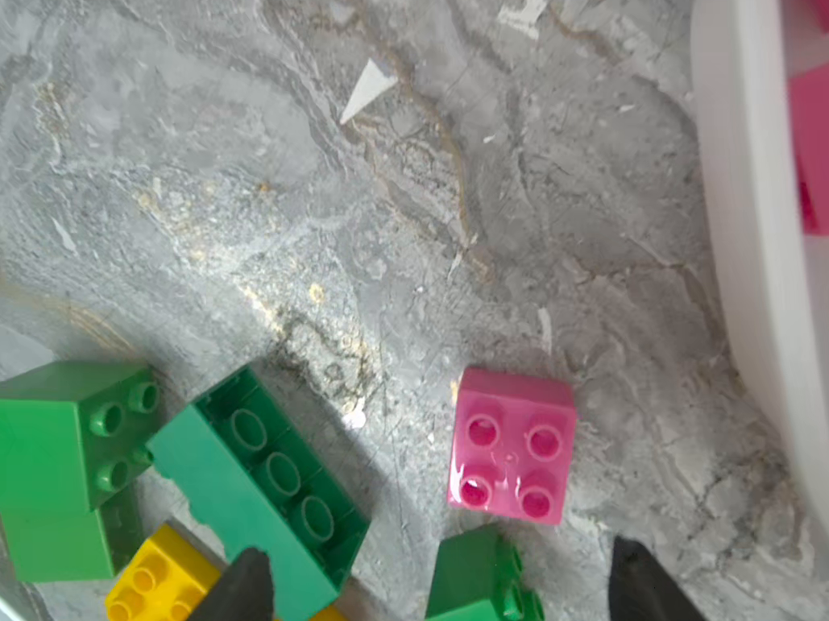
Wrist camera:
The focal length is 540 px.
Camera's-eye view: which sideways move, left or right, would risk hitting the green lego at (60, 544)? Left.
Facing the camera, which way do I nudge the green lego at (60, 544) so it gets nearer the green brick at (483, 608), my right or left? Left.
